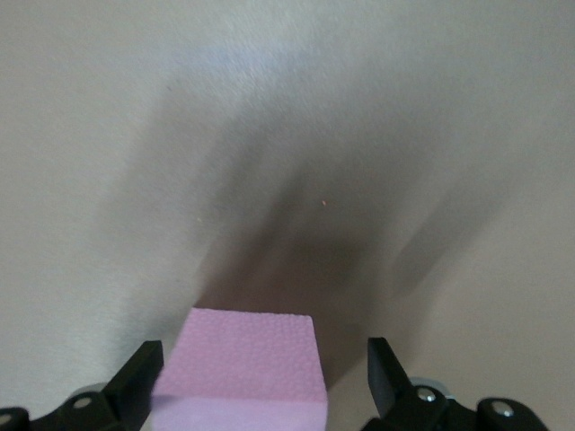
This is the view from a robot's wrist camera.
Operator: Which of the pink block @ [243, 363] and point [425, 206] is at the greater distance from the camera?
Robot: point [425, 206]
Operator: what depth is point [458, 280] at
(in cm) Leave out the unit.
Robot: 17.0
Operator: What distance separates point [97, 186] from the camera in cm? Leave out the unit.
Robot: 15.2
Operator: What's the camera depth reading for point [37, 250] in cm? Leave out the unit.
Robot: 15.9
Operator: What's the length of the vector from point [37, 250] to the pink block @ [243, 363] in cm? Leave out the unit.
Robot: 11.0
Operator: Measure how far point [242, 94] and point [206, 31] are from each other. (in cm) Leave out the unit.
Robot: 2.8
